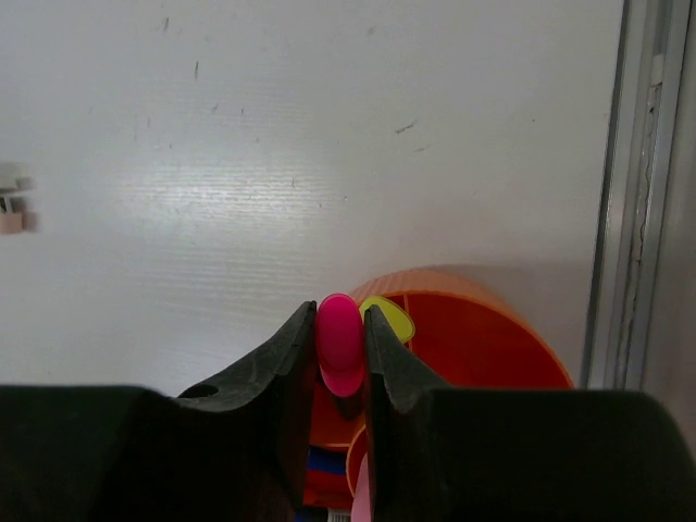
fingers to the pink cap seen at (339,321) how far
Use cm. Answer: 1.2 centimetres.
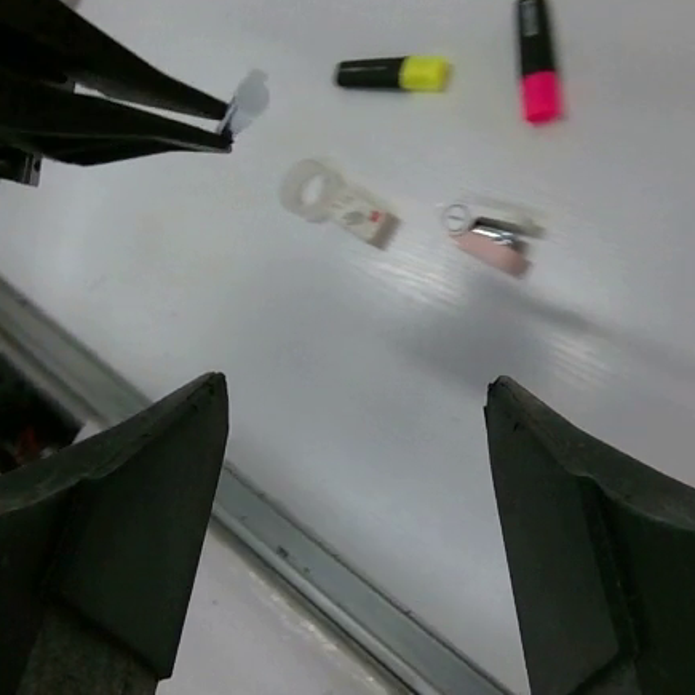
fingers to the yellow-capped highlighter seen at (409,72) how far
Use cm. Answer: 42.8 centimetres.
